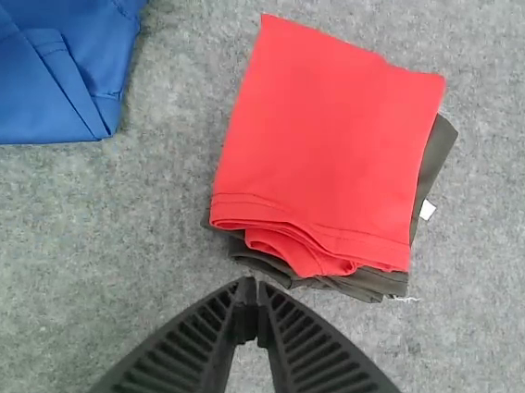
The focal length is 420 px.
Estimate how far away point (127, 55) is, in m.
0.27
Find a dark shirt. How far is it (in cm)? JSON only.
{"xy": [433, 176], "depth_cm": 33.6}
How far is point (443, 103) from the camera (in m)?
0.38
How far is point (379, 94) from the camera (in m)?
0.30
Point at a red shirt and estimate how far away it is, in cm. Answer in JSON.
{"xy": [327, 148], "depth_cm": 28.8}
